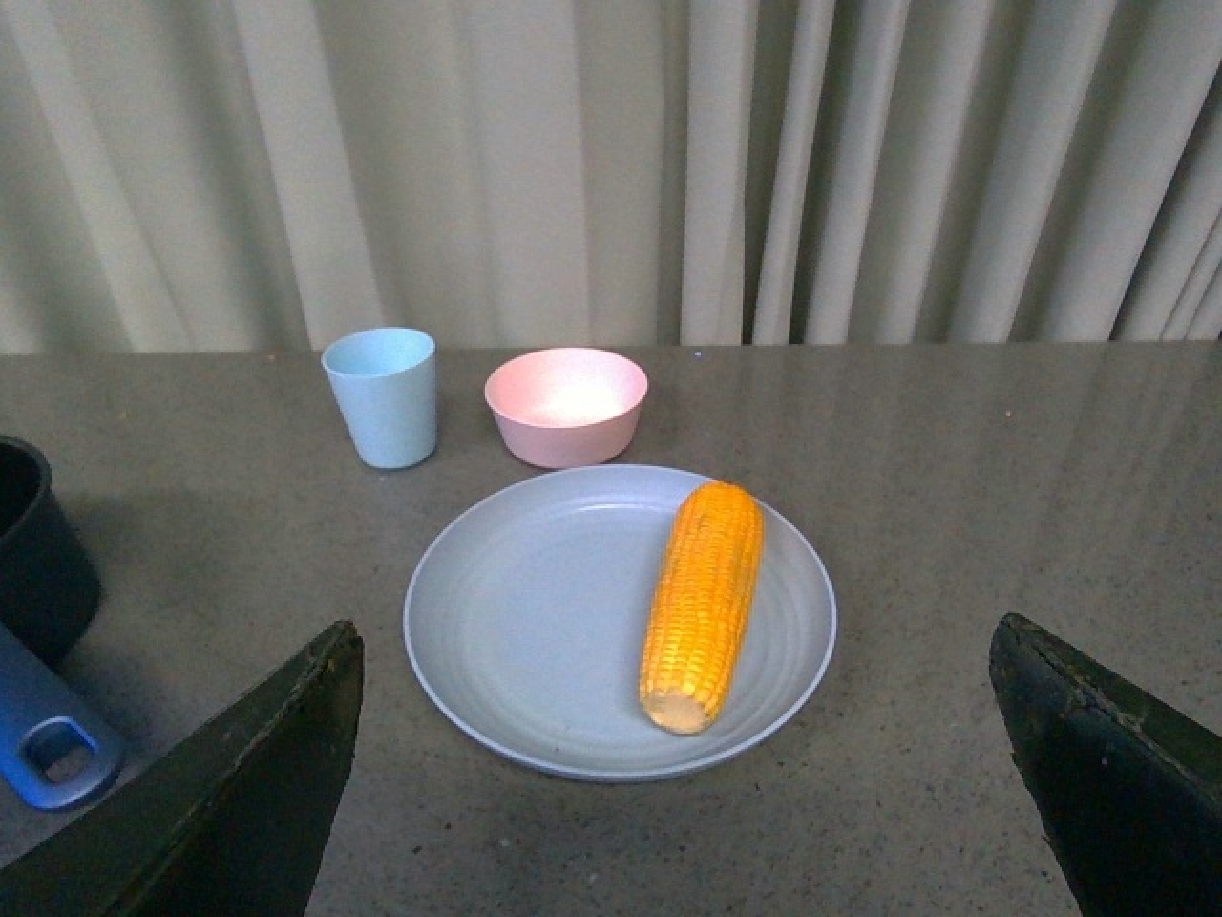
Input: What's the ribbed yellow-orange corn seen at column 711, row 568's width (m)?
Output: Approximately 0.046 metres
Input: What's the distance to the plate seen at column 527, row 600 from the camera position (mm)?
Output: Approximately 429 millimetres
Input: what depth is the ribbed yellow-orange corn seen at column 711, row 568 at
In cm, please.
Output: Approximately 38.5 centimetres
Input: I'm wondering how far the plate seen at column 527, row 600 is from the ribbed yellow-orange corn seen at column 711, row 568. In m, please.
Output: Approximately 0.110 metres
